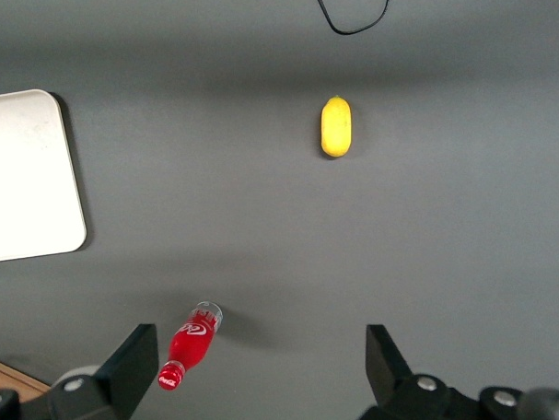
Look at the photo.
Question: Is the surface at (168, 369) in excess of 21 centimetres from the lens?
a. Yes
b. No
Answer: a. Yes

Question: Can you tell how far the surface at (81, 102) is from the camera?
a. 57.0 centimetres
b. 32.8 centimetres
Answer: a. 57.0 centimetres

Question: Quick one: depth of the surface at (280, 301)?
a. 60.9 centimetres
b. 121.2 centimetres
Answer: a. 60.9 centimetres

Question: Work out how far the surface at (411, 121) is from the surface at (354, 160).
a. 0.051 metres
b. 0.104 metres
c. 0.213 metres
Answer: b. 0.104 metres

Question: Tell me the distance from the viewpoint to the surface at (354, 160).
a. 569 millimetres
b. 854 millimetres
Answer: a. 569 millimetres

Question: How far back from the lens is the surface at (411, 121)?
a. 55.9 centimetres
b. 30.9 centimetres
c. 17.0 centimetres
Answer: a. 55.9 centimetres

